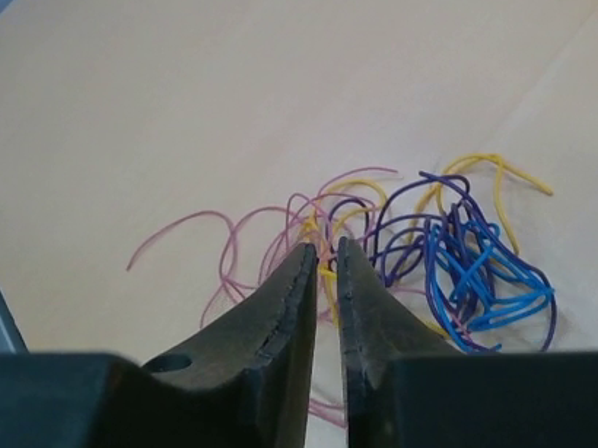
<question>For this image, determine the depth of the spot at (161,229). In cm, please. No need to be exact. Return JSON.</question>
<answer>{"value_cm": 34}</answer>
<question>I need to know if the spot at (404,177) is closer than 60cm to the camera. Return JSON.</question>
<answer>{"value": true}</answer>
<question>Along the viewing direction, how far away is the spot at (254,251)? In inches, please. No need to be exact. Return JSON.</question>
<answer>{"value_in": 12}</answer>
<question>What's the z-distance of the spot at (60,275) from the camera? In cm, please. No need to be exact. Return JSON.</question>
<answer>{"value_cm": 36}</answer>
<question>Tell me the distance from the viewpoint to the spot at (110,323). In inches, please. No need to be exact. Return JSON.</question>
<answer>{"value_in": 13}</answer>
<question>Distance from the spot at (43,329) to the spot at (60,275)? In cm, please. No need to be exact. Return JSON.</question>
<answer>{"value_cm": 3}</answer>
